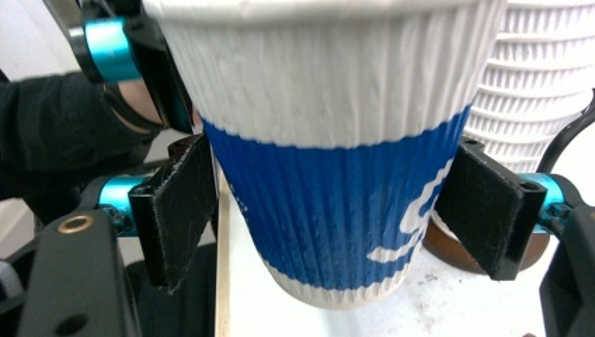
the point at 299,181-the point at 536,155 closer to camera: the point at 299,181
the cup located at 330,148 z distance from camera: 0.063 m
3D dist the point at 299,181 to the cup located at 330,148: 0.012 m
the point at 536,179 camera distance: 0.085 m
